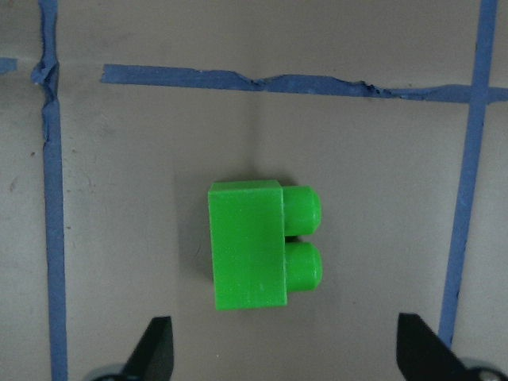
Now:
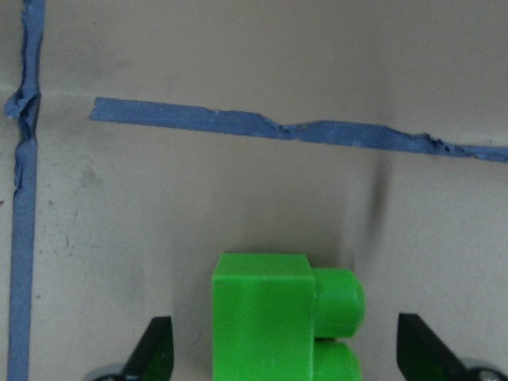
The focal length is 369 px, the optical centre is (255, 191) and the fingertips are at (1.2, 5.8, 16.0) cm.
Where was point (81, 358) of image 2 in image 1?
[107, 273]
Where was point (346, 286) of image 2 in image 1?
[307, 197]
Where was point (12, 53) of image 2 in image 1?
[32, 31]
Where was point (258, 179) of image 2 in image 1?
[237, 123]
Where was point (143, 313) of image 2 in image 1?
[154, 233]
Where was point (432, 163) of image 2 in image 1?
[368, 103]
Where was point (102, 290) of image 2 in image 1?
[120, 218]
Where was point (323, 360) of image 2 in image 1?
[292, 252]
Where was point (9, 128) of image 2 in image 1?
[36, 92]
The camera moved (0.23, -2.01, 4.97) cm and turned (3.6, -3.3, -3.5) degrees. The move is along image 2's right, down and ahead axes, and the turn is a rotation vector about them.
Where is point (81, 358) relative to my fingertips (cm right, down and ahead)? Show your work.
In image 1: (107, 273)
Lens distortion: small
Corrected for the turn = (107, 273) rotated by (-3.6, 3.3, 3.5) degrees = (124, 287)
Shift in y = 287 - 358 = -71 px
Pixels from centre = 287 - 191 = 96 px
Depth = (focal length × move down - pixels from centre × move ahead) / shift = (369 × (-2.01) - 96 × 4.97) / (-71) = (-741.69 - 477.12) / (-71) = -1218.81 / (-71) = 17.2 cm
Right of the camera = (x - centre x) × depth / focal length = (81 - 255) × 17.2 / 369 = -8.1 cm
Down from the camera = (y - centre y) × depth / focal length = (358 - 191) × 17.2 / 369 = 7.8 cm
Offset = (right, down, depth) - fingertips = (-8.1, 7.8, 17.2) - (1.2, 5.8, 16.0) = (-9.3, 2.0, 1.2) cm
Would the fingertips close on that exact spot? no
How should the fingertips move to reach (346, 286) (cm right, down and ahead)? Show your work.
In image 1: (307, 197)
Lens distortion: small
Corrected for the turn = (307, 197) rotated by (-3.6, 3.3, 3.5) degrees = (328, 224)
Shift in y = 224 - 286 = -62 px
Pixels from centre = 224 - 191 = 33 px
Depth = (focal length × move down - pixels from centre × move ahead) / shift = (369 × (-2.01) - 33 × 4.97) / (-62) = (-741.69 - 164.01) / (-62) = -905.7 / (-62) = 14.6 cm
Right of the camera = (x - centre x) × depth / focal length = (346 - 255) × 14.6 / 369 = 3.6 cm
Down from the camera = (y - centre y) × depth / focal length = (286 - 191) × 14.6 / 369 = 3.8 cm
Offset = (right, down, depth) - fingertips = (3.6, 3.8, 14.6) - (1.2, 5.8, 16.0) = (2.4, -2.0, -1.4) cm
Would the fingertips close on that exact spot? no
